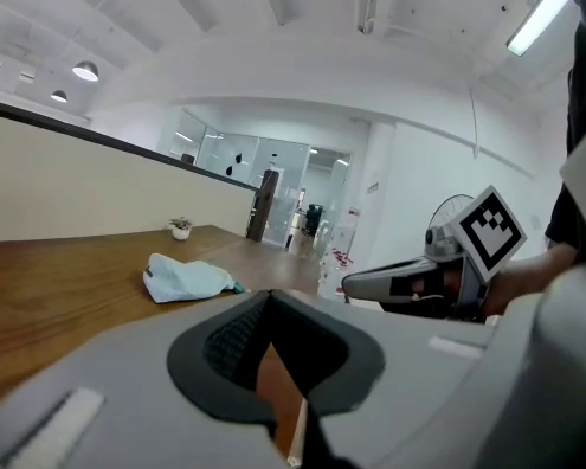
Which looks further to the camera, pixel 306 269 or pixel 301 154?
pixel 301 154

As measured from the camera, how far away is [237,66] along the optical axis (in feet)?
5.828

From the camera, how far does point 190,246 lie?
547 mm

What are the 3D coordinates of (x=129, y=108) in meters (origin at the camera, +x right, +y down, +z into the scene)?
(-3.292, -2.461, 2.144)

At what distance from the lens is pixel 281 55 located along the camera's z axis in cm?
165.9

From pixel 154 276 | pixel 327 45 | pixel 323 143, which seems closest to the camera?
pixel 154 276

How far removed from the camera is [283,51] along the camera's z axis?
164.6 cm

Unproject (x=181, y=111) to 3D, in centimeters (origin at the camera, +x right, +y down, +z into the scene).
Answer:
(-222.9, -244.1, 264.5)

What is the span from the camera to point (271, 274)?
0.563 m

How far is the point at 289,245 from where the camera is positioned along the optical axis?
400.4cm

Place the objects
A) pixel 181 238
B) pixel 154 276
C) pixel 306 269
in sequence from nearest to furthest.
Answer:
1. pixel 154 276
2. pixel 181 238
3. pixel 306 269

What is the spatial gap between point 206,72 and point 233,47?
0.596 meters

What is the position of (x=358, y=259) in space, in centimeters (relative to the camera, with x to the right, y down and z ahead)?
(80.7, 32.6, 221.2)

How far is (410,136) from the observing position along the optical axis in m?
1.603

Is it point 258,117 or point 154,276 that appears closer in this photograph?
point 154,276

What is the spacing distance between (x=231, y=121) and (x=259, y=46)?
2179 millimetres

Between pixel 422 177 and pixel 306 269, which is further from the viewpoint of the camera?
pixel 422 177

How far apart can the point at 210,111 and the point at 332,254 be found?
4024mm

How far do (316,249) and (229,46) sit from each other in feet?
13.639

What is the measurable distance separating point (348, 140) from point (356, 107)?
6.209 feet

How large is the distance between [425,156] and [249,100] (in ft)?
7.373

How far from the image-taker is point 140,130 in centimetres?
225.1

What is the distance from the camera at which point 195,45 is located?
5.868ft
